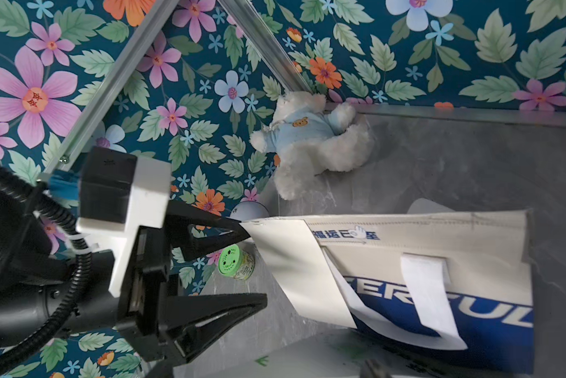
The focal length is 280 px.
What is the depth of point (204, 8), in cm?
56.1
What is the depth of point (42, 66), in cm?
47.0
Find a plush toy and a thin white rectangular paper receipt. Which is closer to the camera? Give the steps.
Plush toy: pixel (317, 142), depth ~ 53.1 cm
Thin white rectangular paper receipt: pixel (287, 246), depth ~ 23.2 cm
Comparison: 23.2 < 53.1
Closer: thin white rectangular paper receipt
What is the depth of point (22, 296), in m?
0.197
